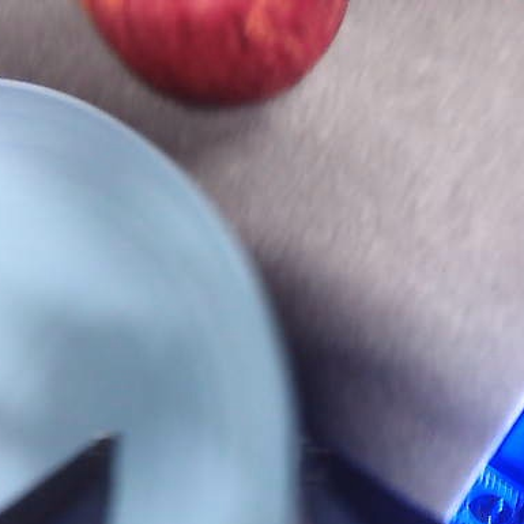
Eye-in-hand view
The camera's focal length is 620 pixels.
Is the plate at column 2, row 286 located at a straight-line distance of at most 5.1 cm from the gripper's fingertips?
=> Nope.
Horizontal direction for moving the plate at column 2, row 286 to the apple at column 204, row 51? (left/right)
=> Right.
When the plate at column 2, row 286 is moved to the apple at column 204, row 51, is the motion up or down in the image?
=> Up.
